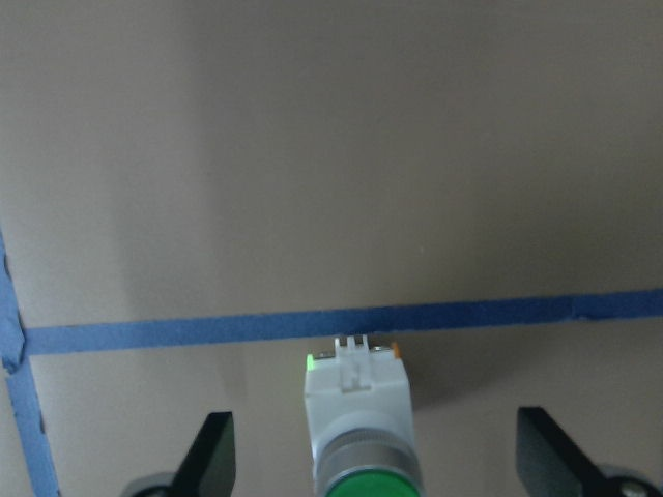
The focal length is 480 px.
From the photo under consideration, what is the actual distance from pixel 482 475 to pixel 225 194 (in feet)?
0.454

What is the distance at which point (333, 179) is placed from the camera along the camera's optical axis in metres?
0.154

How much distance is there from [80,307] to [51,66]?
0.077 meters

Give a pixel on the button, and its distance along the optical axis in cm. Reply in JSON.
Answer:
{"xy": [357, 399], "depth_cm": 13.1}

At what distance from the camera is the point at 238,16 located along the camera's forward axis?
143 mm

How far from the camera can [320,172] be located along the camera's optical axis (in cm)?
15.3

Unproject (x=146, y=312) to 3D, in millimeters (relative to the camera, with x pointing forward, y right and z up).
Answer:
(162, -65, -23)

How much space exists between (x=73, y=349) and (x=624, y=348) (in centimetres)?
19.2

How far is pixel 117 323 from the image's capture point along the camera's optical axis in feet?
0.534

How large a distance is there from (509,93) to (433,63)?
0.026 m

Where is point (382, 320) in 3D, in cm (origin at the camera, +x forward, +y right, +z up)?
(16.4, 1.6, -2.6)

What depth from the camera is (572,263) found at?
0.530ft

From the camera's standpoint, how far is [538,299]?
0.164 meters

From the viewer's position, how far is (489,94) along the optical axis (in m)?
0.149

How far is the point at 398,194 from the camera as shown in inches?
6.12
